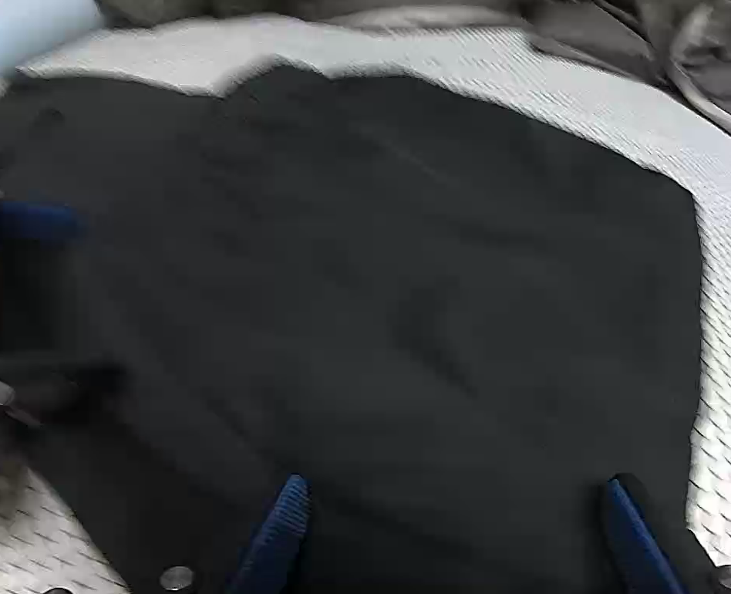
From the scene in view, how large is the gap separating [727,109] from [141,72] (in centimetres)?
62.0

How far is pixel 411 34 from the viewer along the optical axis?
0.487m

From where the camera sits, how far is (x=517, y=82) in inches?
15.34

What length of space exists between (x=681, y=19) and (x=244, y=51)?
508mm

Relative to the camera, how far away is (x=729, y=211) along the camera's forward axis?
10.06 inches

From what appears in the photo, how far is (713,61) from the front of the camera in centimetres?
41.3

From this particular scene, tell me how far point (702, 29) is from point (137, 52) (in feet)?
2.221

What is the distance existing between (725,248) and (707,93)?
33.1 centimetres

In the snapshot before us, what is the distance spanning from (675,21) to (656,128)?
0.235 m

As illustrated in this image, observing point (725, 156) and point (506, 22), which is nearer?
point (725, 156)

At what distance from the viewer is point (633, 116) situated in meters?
0.360

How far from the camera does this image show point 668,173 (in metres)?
0.282

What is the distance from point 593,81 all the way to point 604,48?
0.082m

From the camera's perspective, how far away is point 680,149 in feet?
1.059

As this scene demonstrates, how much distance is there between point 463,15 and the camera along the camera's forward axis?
501 millimetres

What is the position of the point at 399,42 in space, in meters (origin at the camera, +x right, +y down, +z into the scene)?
(0.025, -0.276, 0.461)

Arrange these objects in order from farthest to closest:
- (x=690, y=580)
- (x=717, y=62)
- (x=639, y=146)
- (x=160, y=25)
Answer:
(x=160, y=25) → (x=717, y=62) → (x=639, y=146) → (x=690, y=580)

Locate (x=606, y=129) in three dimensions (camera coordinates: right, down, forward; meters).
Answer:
(0.185, -0.141, 0.328)

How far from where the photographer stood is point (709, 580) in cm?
5.5

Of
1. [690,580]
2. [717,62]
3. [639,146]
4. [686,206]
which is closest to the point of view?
[690,580]

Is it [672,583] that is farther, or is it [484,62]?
[484,62]

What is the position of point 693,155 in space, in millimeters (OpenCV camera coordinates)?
(266, -130, 318)

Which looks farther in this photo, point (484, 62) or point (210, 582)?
point (484, 62)
